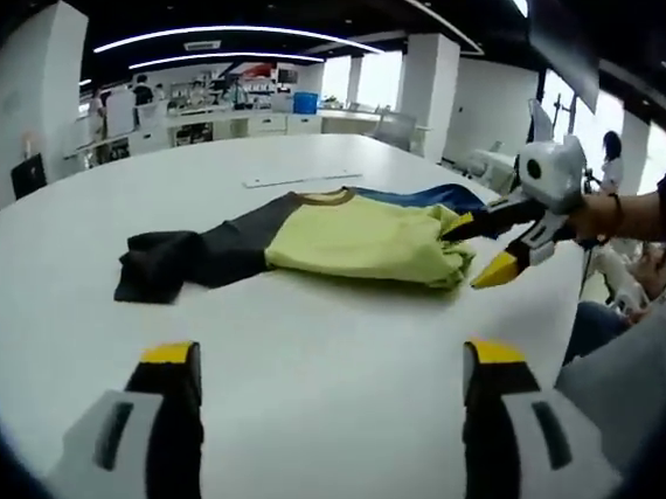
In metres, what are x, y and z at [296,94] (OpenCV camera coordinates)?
(-0.408, -1.731, 2.347)

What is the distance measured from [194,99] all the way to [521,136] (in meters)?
7.024

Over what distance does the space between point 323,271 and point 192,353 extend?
0.191 metres

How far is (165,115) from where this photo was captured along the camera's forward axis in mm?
1652

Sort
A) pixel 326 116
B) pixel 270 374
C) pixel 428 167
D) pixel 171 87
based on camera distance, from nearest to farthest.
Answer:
pixel 270 374
pixel 428 167
pixel 326 116
pixel 171 87

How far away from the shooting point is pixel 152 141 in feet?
5.200

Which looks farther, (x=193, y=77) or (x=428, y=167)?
(x=193, y=77)

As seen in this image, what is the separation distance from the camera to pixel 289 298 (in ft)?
0.814

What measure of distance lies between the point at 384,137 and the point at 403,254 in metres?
2.884

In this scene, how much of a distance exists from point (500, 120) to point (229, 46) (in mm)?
6598

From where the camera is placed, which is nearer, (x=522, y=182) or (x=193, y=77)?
(x=522, y=182)

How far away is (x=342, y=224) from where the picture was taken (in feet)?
1.219

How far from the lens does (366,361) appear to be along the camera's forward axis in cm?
19.6

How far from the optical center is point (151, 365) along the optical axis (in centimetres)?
7.1

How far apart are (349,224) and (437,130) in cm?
462.9

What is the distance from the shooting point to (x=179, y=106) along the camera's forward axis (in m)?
4.056

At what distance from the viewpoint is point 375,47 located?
4443mm

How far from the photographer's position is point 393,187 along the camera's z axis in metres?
0.560

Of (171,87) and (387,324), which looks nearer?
(387,324)

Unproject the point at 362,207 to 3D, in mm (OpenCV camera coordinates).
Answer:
(53, -74, 430)

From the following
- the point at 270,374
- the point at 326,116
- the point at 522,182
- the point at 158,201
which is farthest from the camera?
the point at 326,116

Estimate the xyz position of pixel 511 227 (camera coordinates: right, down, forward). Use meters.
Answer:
(0.220, -0.025, 0.247)

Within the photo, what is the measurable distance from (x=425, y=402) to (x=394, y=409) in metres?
0.028
